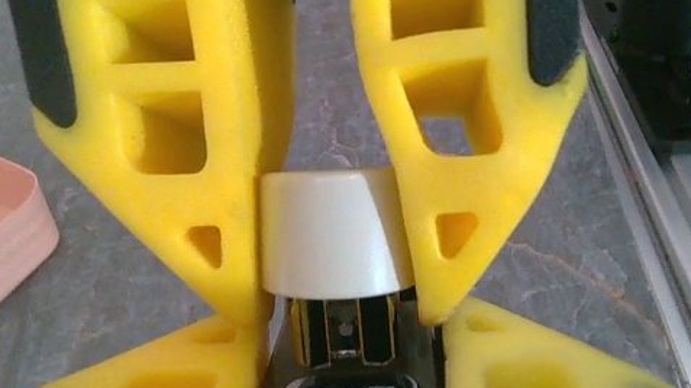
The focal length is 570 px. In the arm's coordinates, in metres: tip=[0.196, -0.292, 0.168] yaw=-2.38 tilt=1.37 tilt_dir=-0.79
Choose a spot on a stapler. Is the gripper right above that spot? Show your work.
Stapler: at (332, 233)
Where the gripper would land: (359, 329)
Gap right in the image ≈ 0.001 m
Gap up in the image ≈ -0.008 m (measured in the arm's xy plane; from this camera angle, the point appears above the landing spot)
Image right, in the arm's axes = (cos(yaw), sin(yaw)) = (cos(-2.38), sin(-2.38)) = (-0.724, -0.690)
Image up, in the arm's axes = (-sin(yaw), cos(yaw)) = (0.690, -0.724)
Move = gap right · image right + gap up · image up = 0.001 · (-0.724, -0.690) + (-0.008) · (0.690, -0.724) = (-0.006, 0.005) m
Target = tip + move = (0.196, -0.292) + (-0.006, 0.005) = (0.190, -0.287) m
Length of the move = √((-0.006)² + 0.005²) = 0.008 m
Lined up (within 0.02 m)? 0.008 < 0.02, so yes
